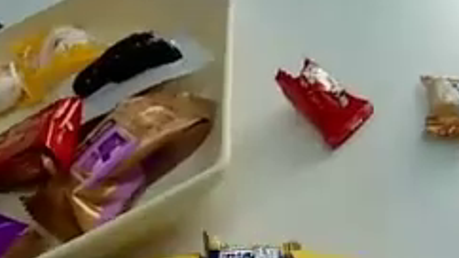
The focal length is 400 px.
Suppose the robot is aiming for the red packet @ 323,101 but is positioned above the small tan packet @ 452,105 by mistake. To fix this, should it move right or left?
Answer: left
Suppose the small tan packet @ 452,105 slid a tiny bit left within the picture. Would its on-screen distance from the red packet @ 323,101 grow?
Answer: no
